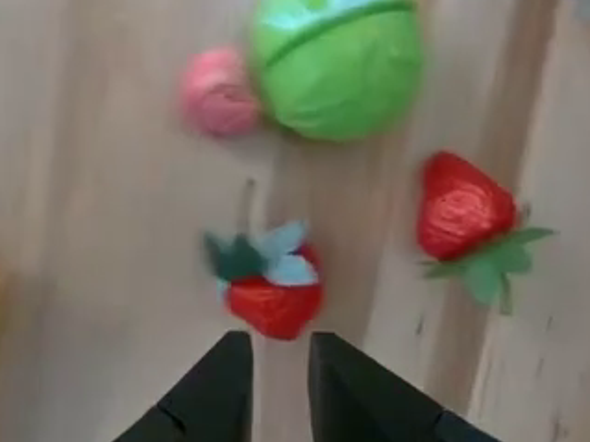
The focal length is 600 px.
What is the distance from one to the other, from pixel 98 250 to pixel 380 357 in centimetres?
10.2

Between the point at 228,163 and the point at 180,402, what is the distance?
12.6cm

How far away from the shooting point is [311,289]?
0.605 feet

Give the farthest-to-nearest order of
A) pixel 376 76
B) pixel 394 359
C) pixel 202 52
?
1. pixel 394 359
2. pixel 202 52
3. pixel 376 76

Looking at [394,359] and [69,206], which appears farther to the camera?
[394,359]

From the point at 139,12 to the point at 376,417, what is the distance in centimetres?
15.3

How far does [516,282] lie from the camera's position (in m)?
0.22

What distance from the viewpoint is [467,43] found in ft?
0.68

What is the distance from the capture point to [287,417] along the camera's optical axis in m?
0.20

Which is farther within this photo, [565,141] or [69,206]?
[565,141]

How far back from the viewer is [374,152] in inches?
8.01

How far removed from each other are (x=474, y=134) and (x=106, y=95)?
122 millimetres

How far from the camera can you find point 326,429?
3.55 inches

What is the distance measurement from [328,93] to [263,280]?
0.197 feet

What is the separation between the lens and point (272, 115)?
0.639 ft

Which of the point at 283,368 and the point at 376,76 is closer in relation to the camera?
the point at 376,76

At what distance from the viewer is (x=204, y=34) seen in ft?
0.62

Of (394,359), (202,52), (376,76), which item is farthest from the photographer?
(394,359)

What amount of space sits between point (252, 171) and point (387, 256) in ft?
0.18

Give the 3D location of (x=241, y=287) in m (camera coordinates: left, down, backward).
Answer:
(0.017, 0.021, -0.185)

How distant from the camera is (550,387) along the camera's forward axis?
0.23 meters

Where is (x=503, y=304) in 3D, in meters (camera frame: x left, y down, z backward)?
(-0.073, 0.030, -0.218)

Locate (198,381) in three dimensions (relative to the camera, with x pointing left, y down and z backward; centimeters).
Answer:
(1.3, 2.2, -8.0)
